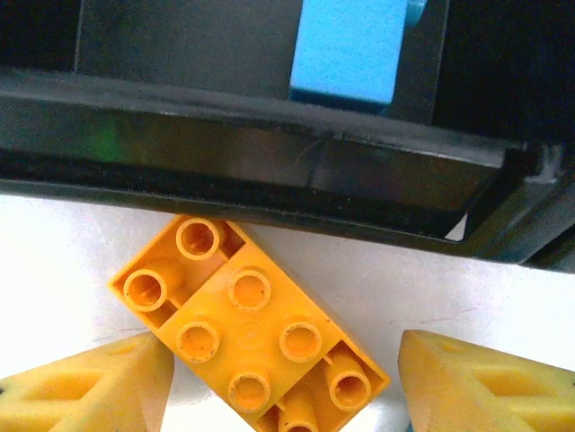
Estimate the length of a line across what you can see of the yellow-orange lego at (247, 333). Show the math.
True span ≈ 2.9 cm
Edges: (202, 379), (297, 284)
Span in the image = √((297 − 202)² + (379 − 284)²) = 134 px
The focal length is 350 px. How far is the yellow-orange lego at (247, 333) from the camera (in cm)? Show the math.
Distance = focal length × true span ÷ span in the image = 350 × 2.9 ÷ 134 = 7.6 cm
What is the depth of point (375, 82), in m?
0.062
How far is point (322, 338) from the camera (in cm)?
7.6
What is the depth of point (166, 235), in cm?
8.0
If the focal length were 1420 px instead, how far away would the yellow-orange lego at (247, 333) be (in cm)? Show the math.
Distance = focal length × true span ÷ span in the image = 1420 × 2.9 ÷ 134 = 30.7 cm
